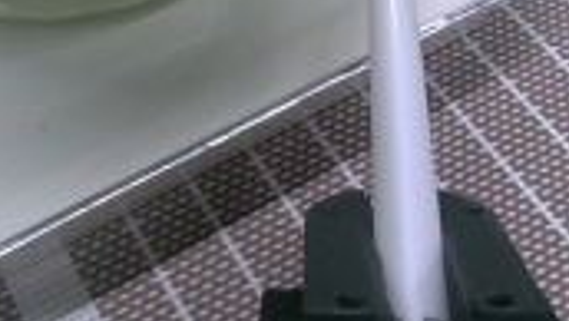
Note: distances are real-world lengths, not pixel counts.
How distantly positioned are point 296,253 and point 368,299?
0.162 ft

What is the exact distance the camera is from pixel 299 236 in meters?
0.128

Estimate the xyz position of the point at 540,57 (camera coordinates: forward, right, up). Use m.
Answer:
(0.146, 0.053, 0.021)

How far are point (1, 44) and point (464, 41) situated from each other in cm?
9.4

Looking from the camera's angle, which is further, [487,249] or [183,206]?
[183,206]

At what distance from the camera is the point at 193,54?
146 mm

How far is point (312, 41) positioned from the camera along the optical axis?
0.147m

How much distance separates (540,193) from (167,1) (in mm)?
85

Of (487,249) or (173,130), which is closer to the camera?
(487,249)

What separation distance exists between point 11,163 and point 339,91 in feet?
0.211

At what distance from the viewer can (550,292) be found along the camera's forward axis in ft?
0.393

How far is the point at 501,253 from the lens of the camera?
3.34 inches

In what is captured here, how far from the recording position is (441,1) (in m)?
0.151

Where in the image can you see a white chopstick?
[401,97]

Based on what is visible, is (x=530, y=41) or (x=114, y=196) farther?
(x=530, y=41)

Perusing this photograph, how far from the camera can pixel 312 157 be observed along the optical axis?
13.6cm

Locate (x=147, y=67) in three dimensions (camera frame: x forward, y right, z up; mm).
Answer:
(145, -27, 18)

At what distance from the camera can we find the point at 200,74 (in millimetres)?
144
